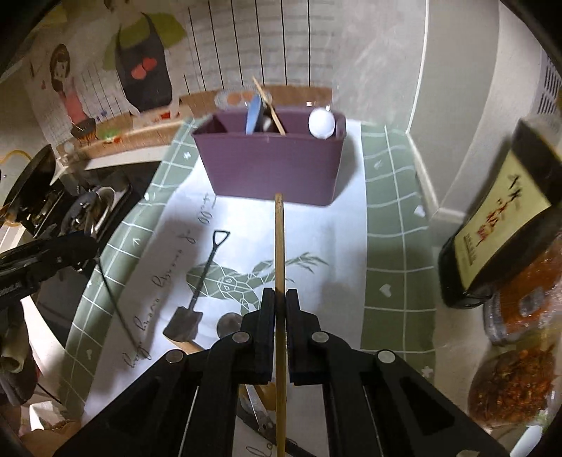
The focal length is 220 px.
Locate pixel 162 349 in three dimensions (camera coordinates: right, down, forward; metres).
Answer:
(-0.129, 0.121, 0.190)

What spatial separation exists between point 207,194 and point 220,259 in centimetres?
12.2

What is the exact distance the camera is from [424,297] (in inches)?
7.54

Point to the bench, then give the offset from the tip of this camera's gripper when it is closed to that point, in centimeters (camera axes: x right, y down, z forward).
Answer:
(386, 246), offset (12.9, -2.7, 11.2)

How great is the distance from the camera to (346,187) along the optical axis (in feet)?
0.99

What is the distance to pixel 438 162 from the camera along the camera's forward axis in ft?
0.69

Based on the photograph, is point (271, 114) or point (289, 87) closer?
point (271, 114)

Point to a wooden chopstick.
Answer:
(279, 246)

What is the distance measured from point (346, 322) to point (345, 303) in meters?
0.02

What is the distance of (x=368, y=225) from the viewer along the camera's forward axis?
26.4 cm

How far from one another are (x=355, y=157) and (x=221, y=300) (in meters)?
0.29

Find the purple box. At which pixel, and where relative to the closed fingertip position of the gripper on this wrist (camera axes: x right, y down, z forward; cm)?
(270, 169), offset (-1.2, -12.1, 12.3)

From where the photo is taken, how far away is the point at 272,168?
25.1 cm

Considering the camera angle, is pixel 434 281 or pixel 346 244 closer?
pixel 434 281

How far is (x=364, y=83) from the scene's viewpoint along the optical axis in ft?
0.88

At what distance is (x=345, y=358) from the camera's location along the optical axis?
60 millimetres

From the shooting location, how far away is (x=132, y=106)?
1.202 ft

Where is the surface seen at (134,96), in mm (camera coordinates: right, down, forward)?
(-346, -339, 340)

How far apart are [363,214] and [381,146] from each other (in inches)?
5.24
